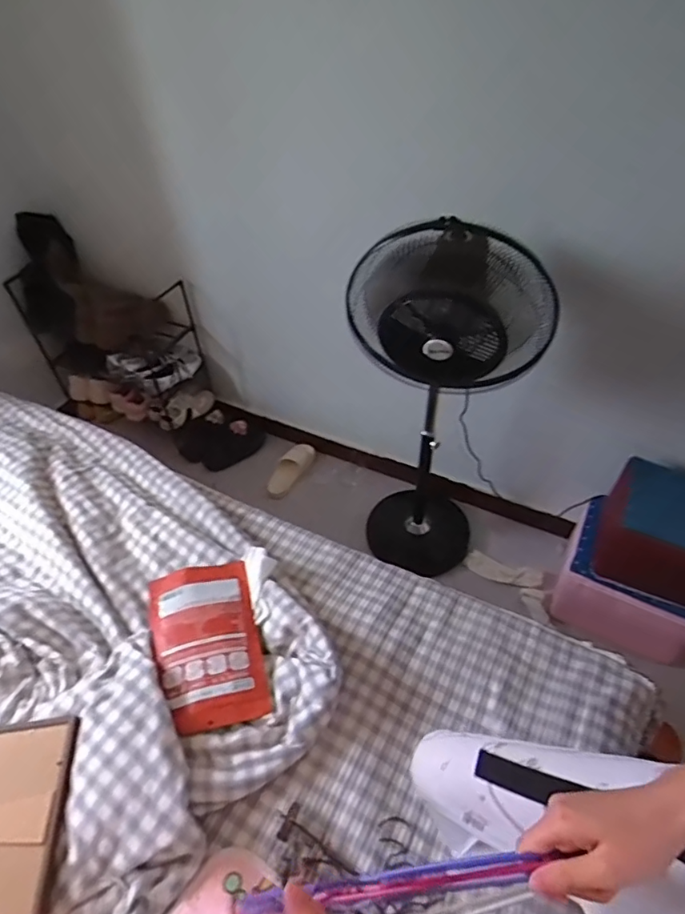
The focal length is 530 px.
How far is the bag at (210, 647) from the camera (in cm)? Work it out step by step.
Edges: (189, 566), (225, 728)
Physical size ~ 31.1 cm
Size in pixels = sqrt((225 - 189)**2 + (728 - 566)**2) = 166 px
Depth = focal length * physical size / size in pixels = 530 * 31.1 / 166 = 99.3 cm
